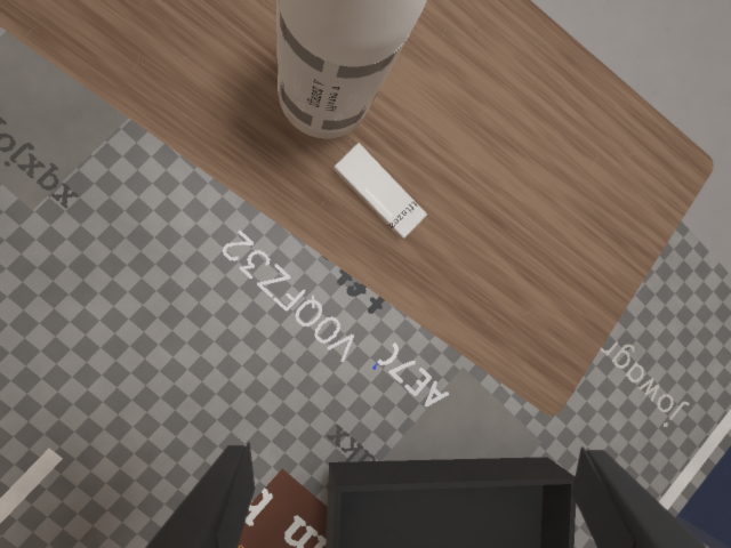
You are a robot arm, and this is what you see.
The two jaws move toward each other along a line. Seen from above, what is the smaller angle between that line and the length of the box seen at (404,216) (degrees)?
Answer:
44
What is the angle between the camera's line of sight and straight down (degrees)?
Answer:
10
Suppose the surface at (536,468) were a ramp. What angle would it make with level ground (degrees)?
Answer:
90
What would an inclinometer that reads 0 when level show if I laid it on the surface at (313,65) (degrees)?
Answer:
90
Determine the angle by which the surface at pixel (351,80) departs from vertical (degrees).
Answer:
0
